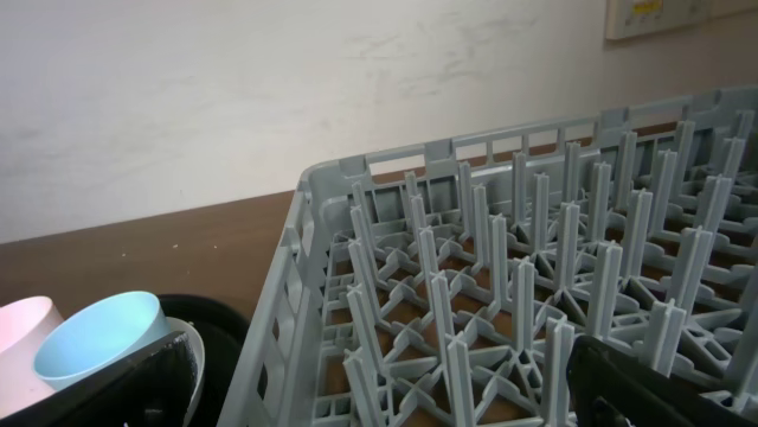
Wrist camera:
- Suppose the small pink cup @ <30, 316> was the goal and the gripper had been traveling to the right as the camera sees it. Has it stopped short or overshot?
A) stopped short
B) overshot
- B
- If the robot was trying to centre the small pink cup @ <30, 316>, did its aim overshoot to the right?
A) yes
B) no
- A
